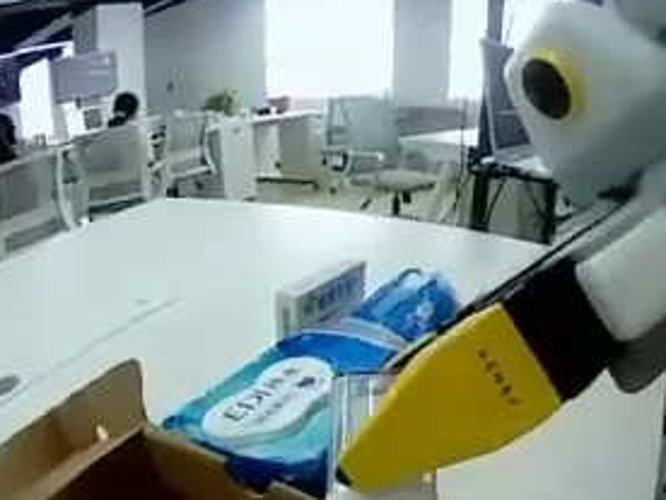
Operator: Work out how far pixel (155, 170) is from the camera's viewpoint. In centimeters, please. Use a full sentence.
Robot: Along the camera's viewing axis, pixel (155, 170) is 325.4 centimeters out.
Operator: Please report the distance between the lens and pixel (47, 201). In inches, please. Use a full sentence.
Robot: The estimated depth of pixel (47, 201) from the camera is 94.7 inches.
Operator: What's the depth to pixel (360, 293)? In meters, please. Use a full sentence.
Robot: From the viewpoint of this photo, pixel (360, 293) is 0.541 meters away.
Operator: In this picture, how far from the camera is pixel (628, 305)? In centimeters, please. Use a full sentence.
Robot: Pixel (628, 305) has a depth from the camera of 8.9 centimeters.
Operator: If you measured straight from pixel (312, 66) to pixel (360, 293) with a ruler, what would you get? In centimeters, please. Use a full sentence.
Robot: Measured in 3D, the distance from pixel (312, 66) to pixel (360, 293) is 479.4 centimeters.
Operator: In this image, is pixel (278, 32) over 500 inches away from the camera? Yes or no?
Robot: No.
